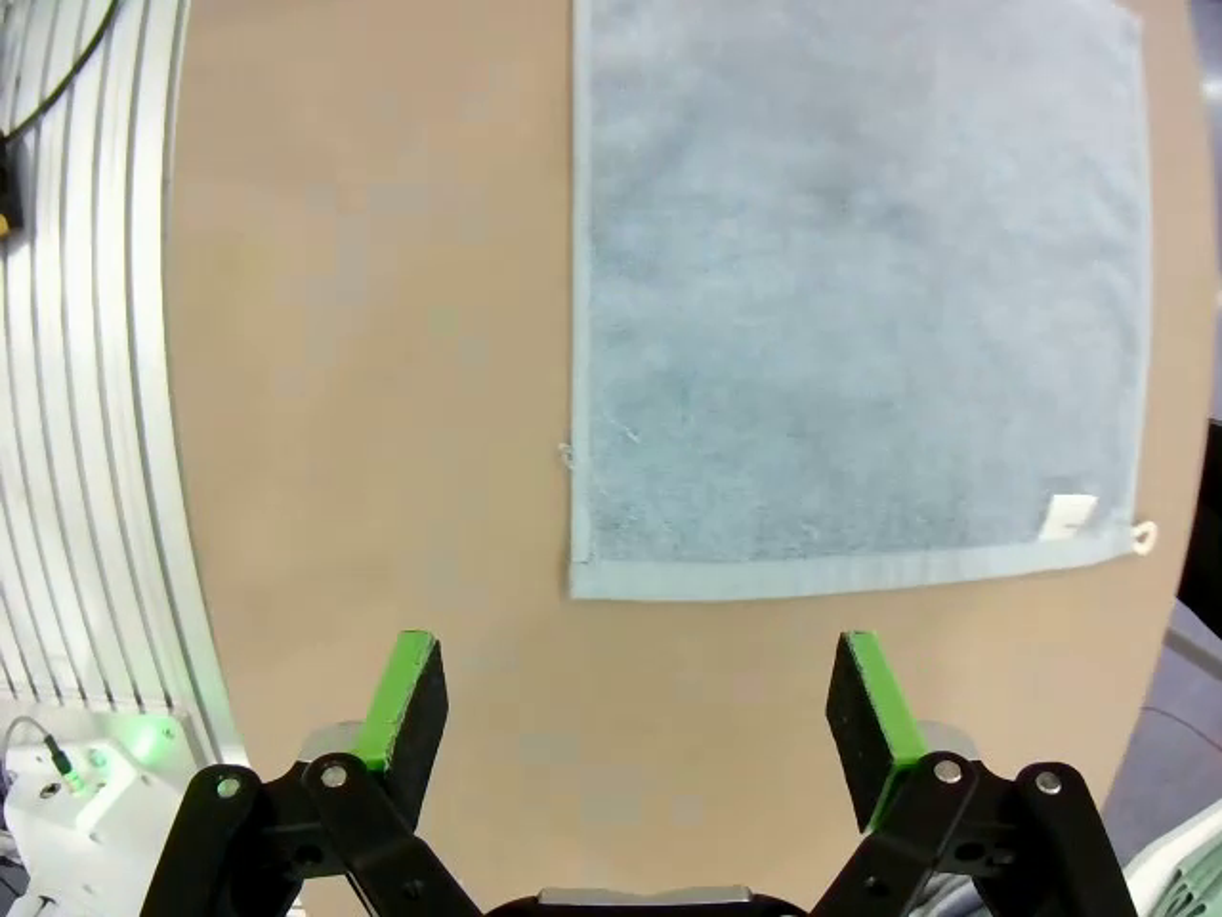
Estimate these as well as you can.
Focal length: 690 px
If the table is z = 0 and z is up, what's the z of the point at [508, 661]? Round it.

Around 0 inches.

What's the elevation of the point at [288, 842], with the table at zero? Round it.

Around 8 inches.

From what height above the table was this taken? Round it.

Around 11 inches.

